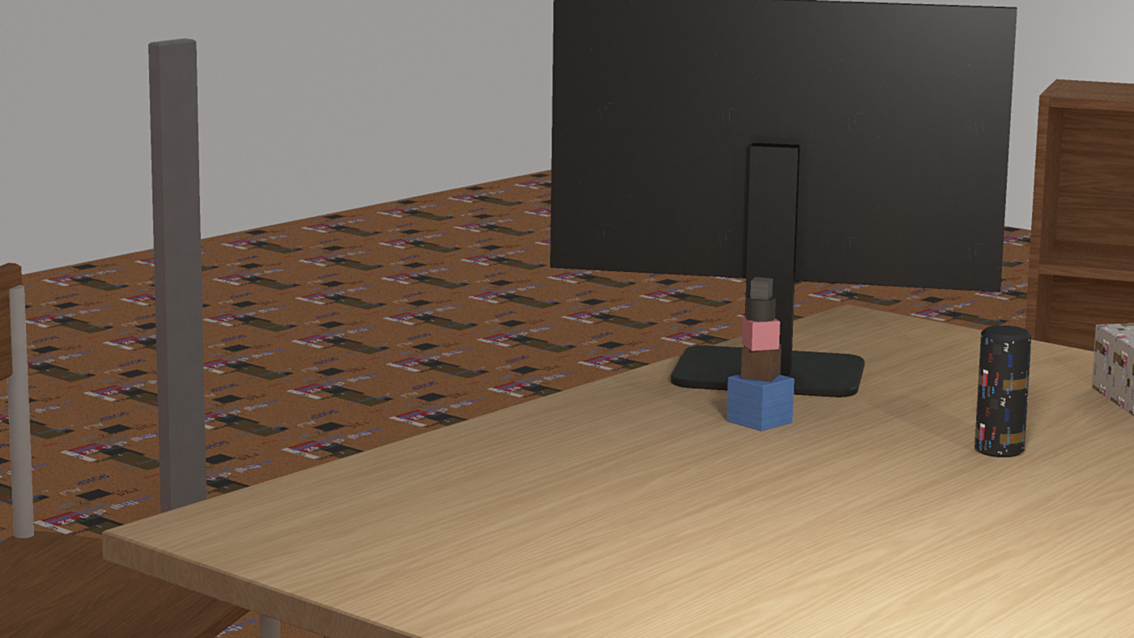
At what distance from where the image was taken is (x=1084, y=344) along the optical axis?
4695 mm

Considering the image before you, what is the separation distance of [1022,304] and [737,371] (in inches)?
164.01

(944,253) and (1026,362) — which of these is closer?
(1026,362)

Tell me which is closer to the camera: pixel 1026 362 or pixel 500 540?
pixel 500 540

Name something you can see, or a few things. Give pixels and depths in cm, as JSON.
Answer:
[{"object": "block", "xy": [760, 402], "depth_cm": 267.0}]

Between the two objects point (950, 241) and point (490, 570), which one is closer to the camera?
point (490, 570)

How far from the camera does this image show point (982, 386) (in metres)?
2.59

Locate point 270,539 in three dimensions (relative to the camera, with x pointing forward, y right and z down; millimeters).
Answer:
(2303, -280, 209)

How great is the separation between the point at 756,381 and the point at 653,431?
12.7cm

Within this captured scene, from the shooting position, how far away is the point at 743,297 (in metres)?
6.93

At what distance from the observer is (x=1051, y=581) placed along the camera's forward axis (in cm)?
222.0

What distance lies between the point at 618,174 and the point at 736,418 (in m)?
0.36

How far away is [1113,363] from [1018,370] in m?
0.28

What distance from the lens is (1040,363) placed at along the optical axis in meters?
2.98

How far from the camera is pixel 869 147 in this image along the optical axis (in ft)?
9.26

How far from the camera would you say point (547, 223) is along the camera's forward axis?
7904 mm

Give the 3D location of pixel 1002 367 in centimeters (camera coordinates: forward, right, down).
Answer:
(256.7, 45.8, 5.1)

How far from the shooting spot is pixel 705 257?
9.472 ft
